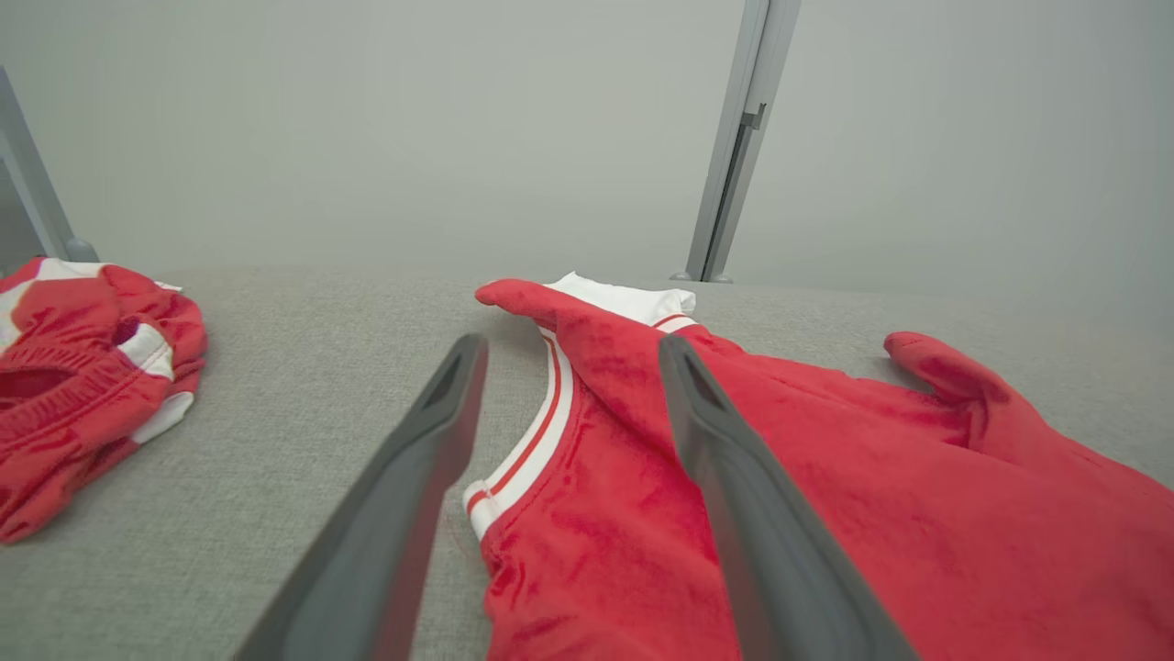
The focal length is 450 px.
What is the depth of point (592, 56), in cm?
56.7
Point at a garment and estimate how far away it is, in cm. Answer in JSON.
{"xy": [1004, 533], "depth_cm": 17.0}
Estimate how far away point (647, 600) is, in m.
0.16
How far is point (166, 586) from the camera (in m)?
0.16
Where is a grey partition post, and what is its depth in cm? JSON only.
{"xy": [759, 62], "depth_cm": 58.1}
